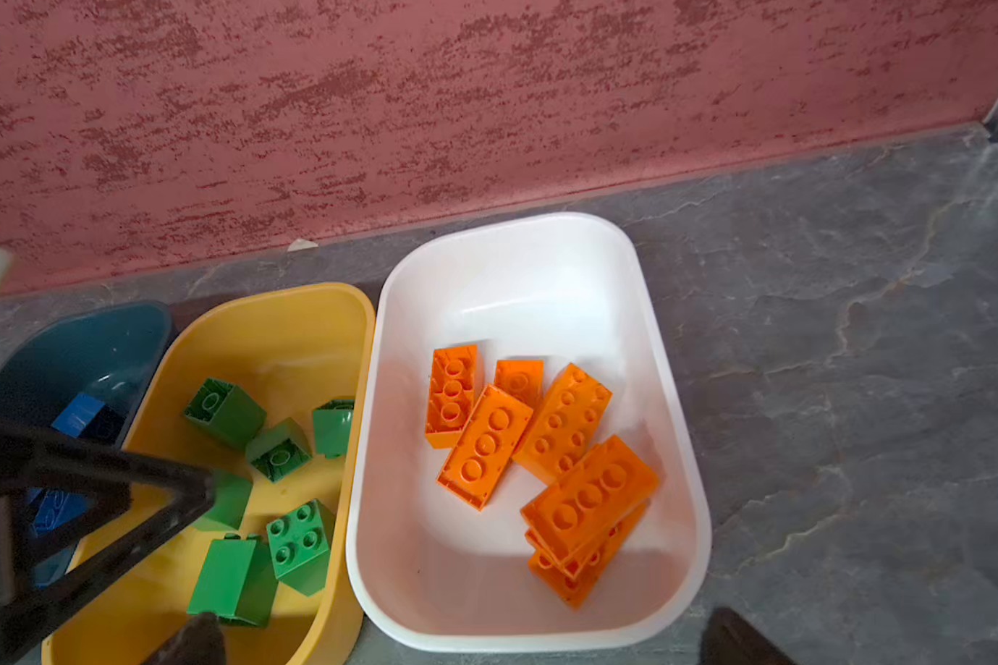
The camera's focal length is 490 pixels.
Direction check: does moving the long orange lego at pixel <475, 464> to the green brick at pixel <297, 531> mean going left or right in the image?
left
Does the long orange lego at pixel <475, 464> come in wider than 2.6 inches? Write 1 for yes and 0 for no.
0
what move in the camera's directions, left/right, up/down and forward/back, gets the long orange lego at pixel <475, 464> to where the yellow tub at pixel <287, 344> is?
left: 5.7 inches, up: 2.8 inches, forward: 3.9 inches
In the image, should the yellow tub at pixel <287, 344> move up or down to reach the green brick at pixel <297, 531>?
down
